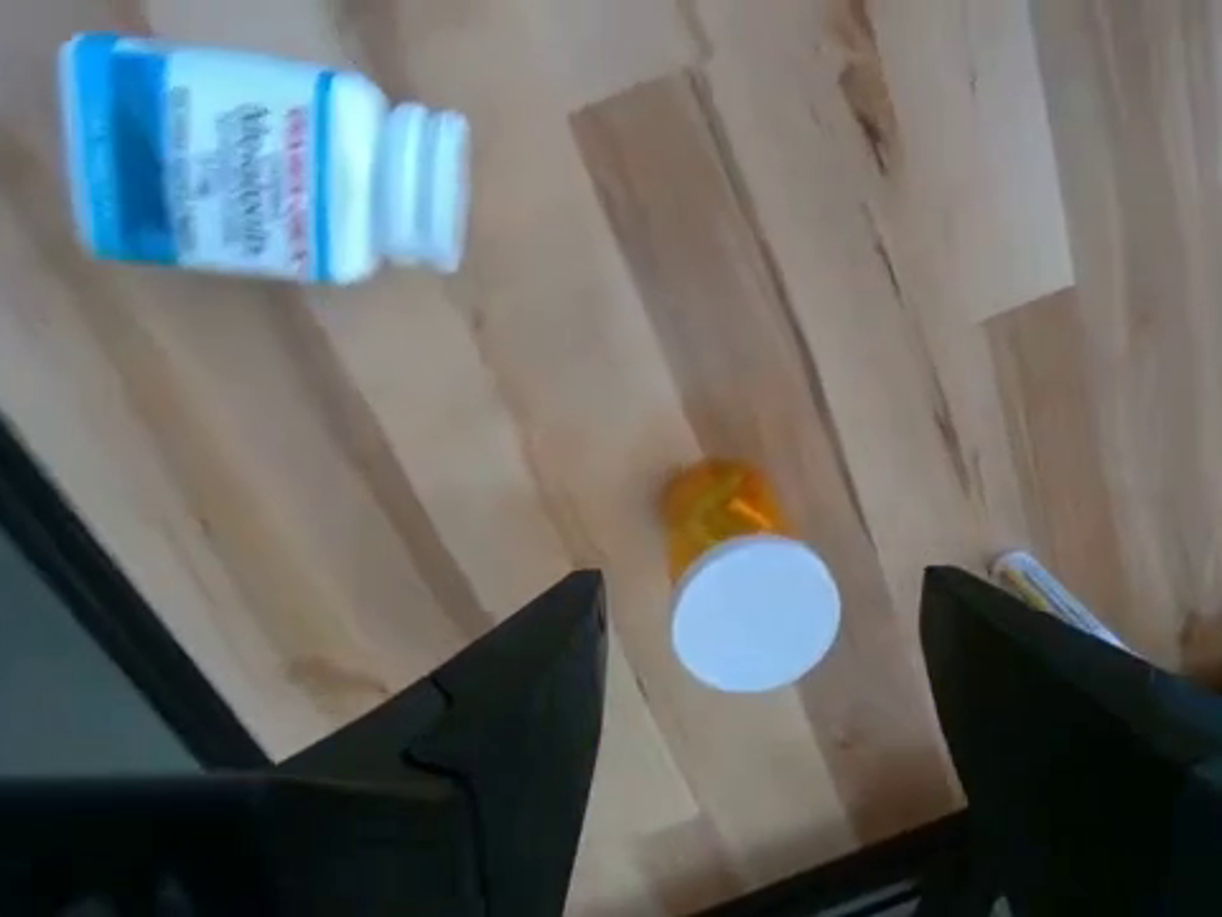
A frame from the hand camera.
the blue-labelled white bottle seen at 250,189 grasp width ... 4.8 cm
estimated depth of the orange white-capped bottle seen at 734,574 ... 20.9 cm
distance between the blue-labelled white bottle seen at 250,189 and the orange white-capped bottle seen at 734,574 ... 14.4 cm
